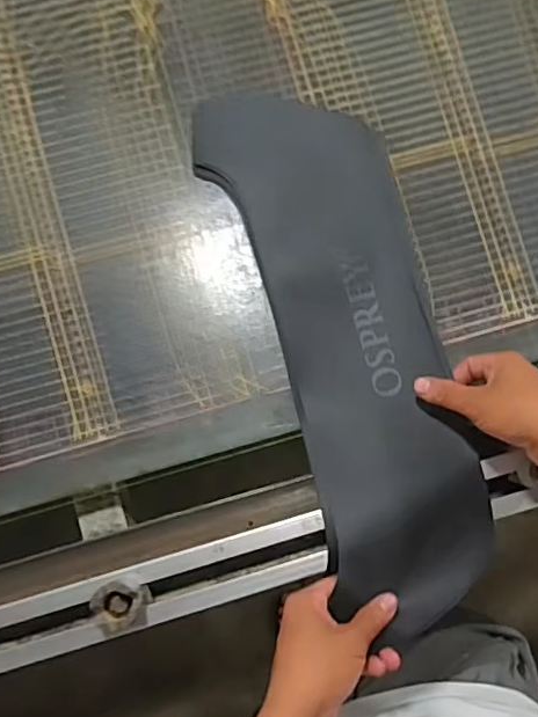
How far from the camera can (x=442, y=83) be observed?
24.93 inches

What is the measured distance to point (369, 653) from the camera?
461 millimetres

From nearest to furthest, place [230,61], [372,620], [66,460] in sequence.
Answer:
[372,620], [66,460], [230,61]

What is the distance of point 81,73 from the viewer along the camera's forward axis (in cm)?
65.1

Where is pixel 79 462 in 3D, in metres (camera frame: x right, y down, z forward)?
(-0.161, 0.096, 0.579)

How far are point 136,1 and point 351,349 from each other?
15.02 inches

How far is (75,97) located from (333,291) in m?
0.29

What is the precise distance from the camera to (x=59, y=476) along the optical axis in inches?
22.77

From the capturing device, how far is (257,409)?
1.912ft

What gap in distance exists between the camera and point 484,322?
58.5 centimetres

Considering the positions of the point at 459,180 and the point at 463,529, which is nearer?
the point at 463,529

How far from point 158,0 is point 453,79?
284 millimetres

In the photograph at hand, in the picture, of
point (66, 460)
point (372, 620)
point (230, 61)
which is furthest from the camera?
point (230, 61)

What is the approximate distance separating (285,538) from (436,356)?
0.672 feet

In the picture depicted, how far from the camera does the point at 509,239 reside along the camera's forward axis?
599 millimetres

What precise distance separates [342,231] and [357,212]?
0.02 m

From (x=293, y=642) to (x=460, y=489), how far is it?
19.0 cm

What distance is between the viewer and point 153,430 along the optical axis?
0.58m

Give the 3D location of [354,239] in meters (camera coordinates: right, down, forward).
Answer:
(0.080, -0.101, 0.593)

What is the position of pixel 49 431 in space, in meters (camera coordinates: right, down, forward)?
(-0.186, 0.069, 0.585)

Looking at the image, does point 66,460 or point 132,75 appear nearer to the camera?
point 66,460

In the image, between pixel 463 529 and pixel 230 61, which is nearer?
pixel 463 529

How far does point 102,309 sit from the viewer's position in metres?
0.61
